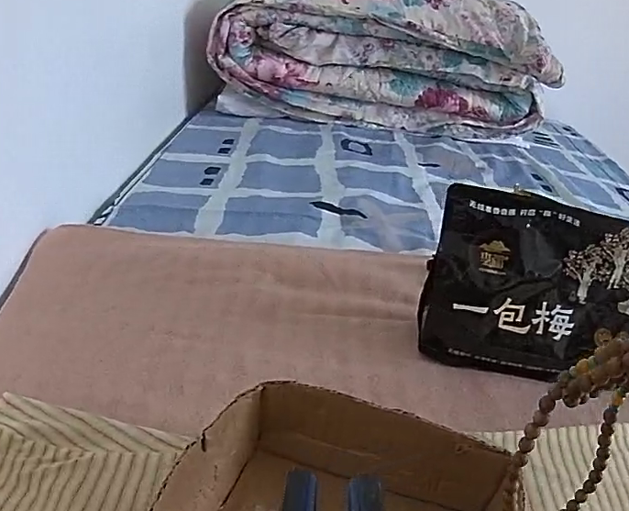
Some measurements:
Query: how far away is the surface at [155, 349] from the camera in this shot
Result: 17.5 in
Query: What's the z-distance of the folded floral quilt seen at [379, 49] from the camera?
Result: 43.5 in
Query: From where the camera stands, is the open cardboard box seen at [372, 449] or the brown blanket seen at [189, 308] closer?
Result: the open cardboard box
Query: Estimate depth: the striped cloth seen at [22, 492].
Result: 11.8 in
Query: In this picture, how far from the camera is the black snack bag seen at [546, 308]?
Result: 17.6 in
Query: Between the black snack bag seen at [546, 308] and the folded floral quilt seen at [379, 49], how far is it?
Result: 31.8 in
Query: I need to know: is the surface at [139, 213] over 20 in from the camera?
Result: yes
